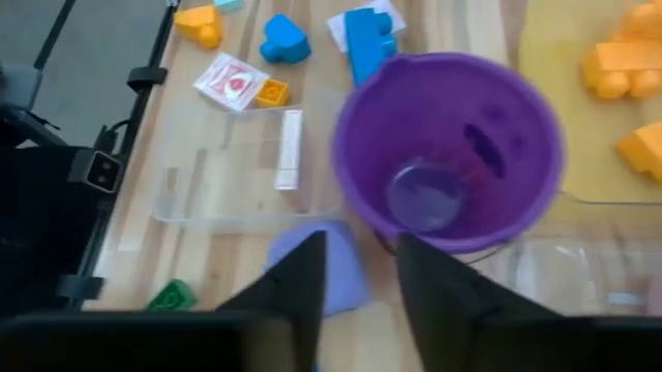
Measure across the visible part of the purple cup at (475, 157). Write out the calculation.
Real size ≈ 16.3 cm
Endpoints: (338, 125), (560, 177)
Size in the image = √((560 - 338)² + (177 - 125)²) = 228 px
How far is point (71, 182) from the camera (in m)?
0.40
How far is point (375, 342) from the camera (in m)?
0.33
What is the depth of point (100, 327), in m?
0.04
